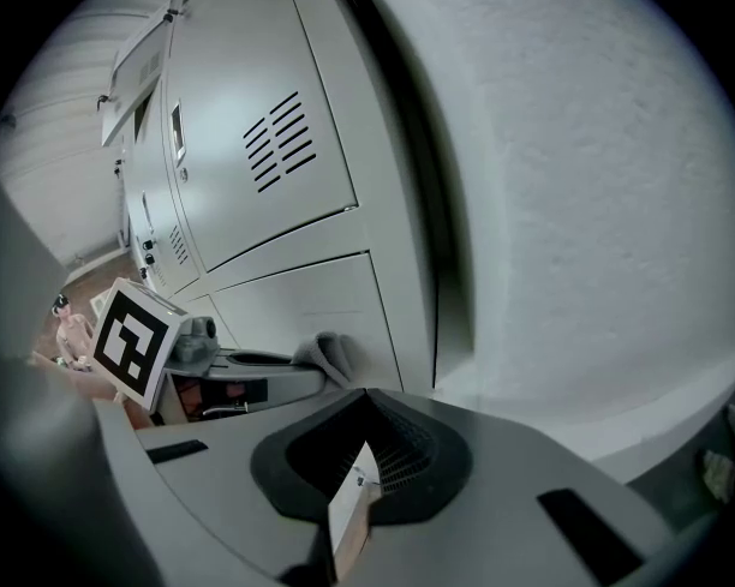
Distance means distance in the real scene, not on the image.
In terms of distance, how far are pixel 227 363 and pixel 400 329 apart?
5.79 inches

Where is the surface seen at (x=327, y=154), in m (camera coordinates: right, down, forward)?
(-0.027, -0.093, 0.103)

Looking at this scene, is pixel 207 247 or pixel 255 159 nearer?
pixel 255 159

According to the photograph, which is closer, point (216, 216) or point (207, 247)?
point (216, 216)

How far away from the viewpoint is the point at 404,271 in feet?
0.406

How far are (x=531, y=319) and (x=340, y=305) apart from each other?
0.439 feet

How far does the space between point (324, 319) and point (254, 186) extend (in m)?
0.138

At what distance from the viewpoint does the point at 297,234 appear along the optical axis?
0.455 feet

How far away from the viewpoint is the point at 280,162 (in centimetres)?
11.5

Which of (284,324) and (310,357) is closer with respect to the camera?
(310,357)

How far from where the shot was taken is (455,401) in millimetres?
135

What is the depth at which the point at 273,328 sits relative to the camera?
21.1 cm

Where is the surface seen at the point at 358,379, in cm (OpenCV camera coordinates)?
(-1.1, 10.0, 19.8)

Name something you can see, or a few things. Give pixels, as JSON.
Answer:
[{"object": "white textured wall", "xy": [579, 192]}]

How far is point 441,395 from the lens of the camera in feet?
0.476

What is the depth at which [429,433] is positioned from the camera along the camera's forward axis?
5.1cm

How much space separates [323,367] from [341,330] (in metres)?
0.039

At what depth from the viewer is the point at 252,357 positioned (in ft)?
0.522
